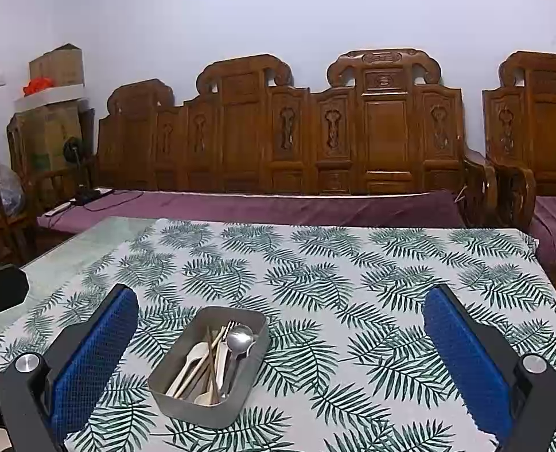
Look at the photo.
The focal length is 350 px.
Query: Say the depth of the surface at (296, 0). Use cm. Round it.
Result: 145
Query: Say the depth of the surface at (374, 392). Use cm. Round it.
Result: 45
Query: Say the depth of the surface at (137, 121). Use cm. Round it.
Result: 194
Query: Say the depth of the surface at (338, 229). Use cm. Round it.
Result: 97
